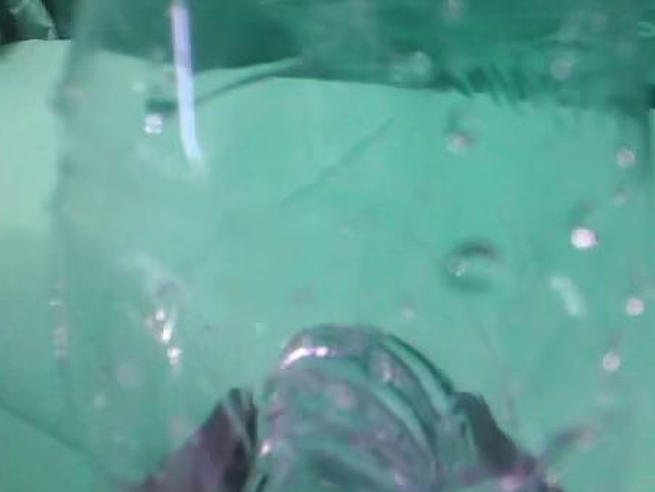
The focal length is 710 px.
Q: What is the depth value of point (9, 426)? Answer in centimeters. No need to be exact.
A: 29 cm
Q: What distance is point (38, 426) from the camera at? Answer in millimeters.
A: 285 mm
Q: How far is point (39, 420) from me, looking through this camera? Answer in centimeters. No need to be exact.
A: 29 cm
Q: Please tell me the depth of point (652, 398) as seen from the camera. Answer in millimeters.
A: 233 mm
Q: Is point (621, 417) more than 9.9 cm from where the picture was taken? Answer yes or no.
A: yes
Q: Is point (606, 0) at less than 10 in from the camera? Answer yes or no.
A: no
